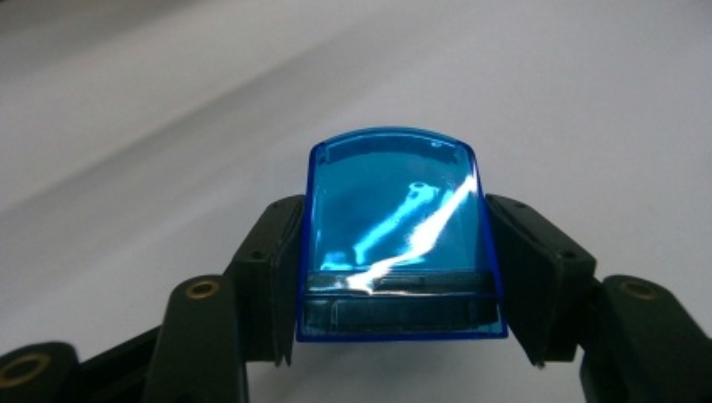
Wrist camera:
The actual distance between the point at 536,168 and the point at 244,128 is close to 12.2cm.
The distance from the point at 207,262 to the point at 125,36 is 11.2cm.
The point at 125,36 is at a depth of 16.0cm.
The distance from the camera to the point at 518,42 is 17.7cm.
